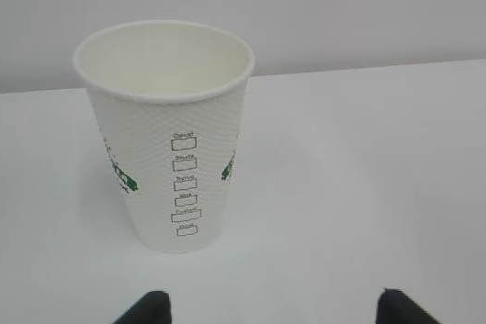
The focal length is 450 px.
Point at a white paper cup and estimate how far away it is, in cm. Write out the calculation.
Position in the image: (165, 82)
Edges: (131, 218), (172, 21)
Size in pixels = √((172 - 131)² + (218 - 21)²) = 201 px
Real size ≈ 11.4 cm
Distance from the camera = focal length · real size / size in pixels = 450 · 11.4 / 201 = 25.5 cm
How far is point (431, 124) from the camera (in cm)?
41.7
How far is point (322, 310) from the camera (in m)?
0.26
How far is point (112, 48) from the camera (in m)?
0.24
